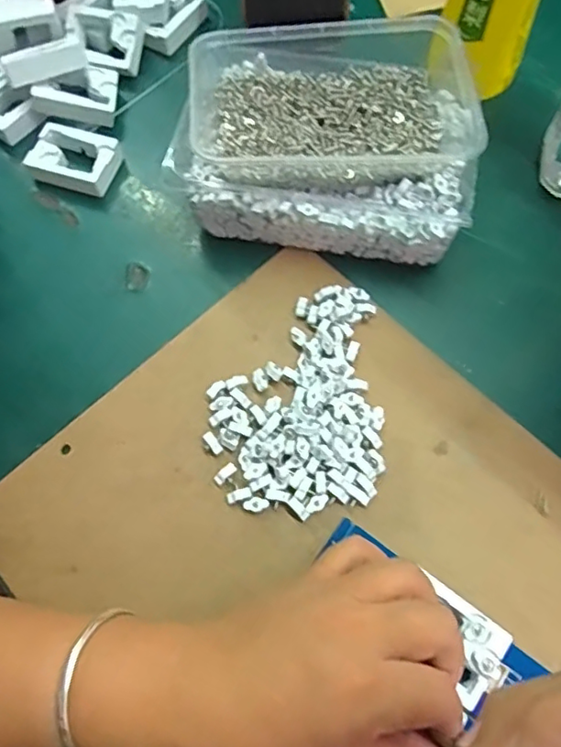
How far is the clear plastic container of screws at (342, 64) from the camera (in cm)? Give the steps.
Edge pixels: (189, 116), (477, 94)
Actual size: about 17.9 cm
Size in the image = sqrt((477 - 189)^2 + (116 - 94)^2) = 289 px
Focal length: about 570 px
Distance = focal length * actual size / size in the image = 570 * 17.9 / 289 = 35.3 cm
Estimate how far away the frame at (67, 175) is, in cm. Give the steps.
Edge pixels: (28, 151), (116, 175)
Actual size: about 6.4 cm
Size in the image = sqrt((116 - 28)^2 + (175 - 151)^2) = 91 px
Distance = focal length * actual size / size in the image = 570 * 6.4 / 91 = 40.1 cm
